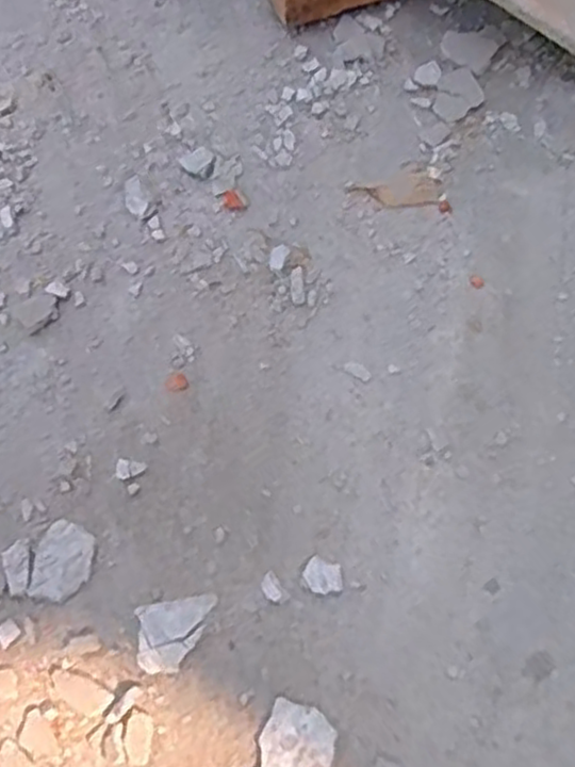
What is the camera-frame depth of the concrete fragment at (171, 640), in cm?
39.3
